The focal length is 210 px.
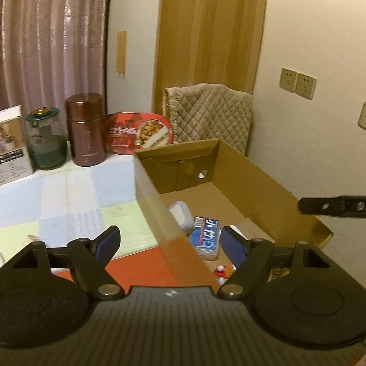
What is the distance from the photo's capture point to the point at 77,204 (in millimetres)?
440

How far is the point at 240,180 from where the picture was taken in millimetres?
460

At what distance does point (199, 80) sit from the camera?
0.727m

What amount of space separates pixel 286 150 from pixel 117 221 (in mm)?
756

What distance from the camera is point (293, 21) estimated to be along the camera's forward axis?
57.6 cm

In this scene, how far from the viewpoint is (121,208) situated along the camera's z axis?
0.453m

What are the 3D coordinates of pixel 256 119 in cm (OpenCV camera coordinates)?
(35.5, -29.9, 94.0)

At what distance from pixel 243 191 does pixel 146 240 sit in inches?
9.24

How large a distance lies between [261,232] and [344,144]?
1.694 feet

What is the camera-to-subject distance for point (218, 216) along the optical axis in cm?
46.8

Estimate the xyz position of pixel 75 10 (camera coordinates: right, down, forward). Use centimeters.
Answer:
(-65.0, -107.1, 84.1)

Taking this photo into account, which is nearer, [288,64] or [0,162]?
[0,162]

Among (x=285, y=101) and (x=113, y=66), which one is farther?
(x=113, y=66)

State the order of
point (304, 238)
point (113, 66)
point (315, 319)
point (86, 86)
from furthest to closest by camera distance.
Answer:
1. point (86, 86)
2. point (113, 66)
3. point (304, 238)
4. point (315, 319)

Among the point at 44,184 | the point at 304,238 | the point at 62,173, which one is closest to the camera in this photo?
the point at 304,238

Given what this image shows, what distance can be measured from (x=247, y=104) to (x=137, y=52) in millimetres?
506

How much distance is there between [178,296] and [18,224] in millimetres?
472

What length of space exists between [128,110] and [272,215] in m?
0.820

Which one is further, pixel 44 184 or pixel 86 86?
pixel 86 86

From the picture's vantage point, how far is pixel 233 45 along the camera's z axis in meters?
0.701

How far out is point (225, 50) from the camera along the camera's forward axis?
70.2 centimetres

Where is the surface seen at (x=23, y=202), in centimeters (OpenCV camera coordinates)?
(-38.9, 5.1, 40.8)

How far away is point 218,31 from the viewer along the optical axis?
63.7cm
